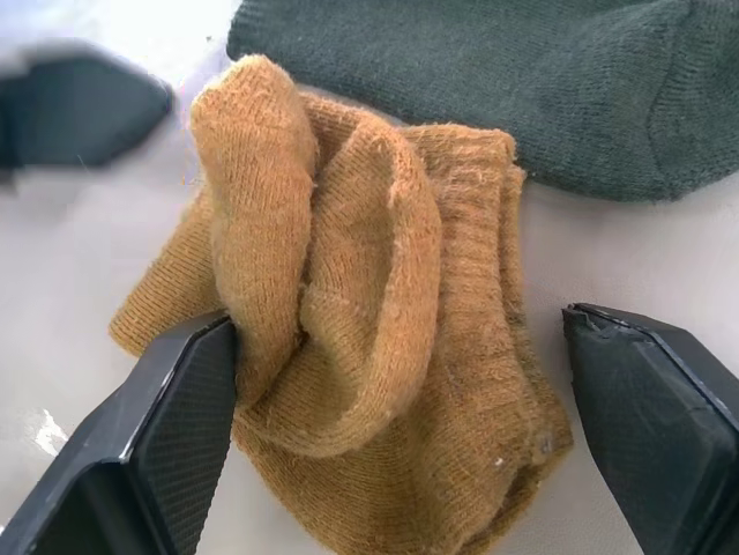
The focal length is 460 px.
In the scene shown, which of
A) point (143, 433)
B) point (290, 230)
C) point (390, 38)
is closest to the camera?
point (143, 433)

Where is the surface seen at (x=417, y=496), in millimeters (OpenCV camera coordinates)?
(10, 41, 84)

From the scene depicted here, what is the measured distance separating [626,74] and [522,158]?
0.087ft

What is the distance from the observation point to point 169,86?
0.168m

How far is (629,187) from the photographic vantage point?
0.097 meters

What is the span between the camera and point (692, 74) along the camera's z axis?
0.093 meters

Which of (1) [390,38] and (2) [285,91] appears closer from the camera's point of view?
(2) [285,91]

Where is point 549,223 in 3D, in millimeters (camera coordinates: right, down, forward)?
(44, -13, 109)

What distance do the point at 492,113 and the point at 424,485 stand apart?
0.277 feet

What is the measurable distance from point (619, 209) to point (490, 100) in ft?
0.132

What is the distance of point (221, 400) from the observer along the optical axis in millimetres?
81

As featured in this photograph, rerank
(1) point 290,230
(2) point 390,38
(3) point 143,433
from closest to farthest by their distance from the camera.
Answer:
1. (3) point 143,433
2. (1) point 290,230
3. (2) point 390,38

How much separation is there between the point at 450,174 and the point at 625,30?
5.0cm

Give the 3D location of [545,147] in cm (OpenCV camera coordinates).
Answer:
(4.1, -2.9, 10.2)

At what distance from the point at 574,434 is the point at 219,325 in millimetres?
77

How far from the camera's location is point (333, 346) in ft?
0.275

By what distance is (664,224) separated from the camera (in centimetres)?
10.2

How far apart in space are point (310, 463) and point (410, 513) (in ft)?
0.074

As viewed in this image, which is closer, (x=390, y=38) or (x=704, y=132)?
(x=704, y=132)

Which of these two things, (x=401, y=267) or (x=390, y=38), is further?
(x=390, y=38)

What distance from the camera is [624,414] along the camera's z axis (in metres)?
0.073

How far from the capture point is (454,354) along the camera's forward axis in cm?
8.3

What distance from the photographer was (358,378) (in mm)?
80
